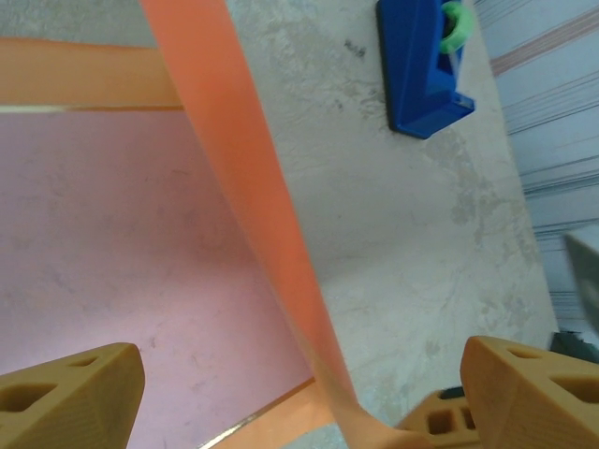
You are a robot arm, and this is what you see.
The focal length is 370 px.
- For the spot at 341,273 and the spot at 490,155, which is farther from the camera?
- the spot at 490,155
- is the spot at 471,201 behind the spot at 412,310 depth-wise
Write 1 for yes and 0 for no.
- 1
- From where this photo was taken, how far away is the spot at 158,404 (mm)?
- 141 mm
- Please compare the spot at 379,48 and the spot at 97,117 and say which is nearer to the camera.
- the spot at 97,117
